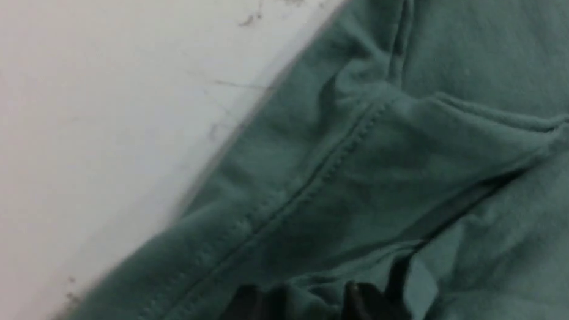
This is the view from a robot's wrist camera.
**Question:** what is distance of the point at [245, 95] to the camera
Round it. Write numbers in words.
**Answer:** Thirteen centimetres.

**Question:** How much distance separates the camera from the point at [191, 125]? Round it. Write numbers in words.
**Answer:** Thirteen centimetres.

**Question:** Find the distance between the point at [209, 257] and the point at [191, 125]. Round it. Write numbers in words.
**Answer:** Three centimetres.

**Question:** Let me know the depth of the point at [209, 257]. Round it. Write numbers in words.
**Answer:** Thirteen centimetres.

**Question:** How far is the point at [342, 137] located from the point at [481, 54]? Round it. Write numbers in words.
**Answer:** Five centimetres.

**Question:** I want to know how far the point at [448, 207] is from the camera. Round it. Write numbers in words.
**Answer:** Fourteen centimetres.

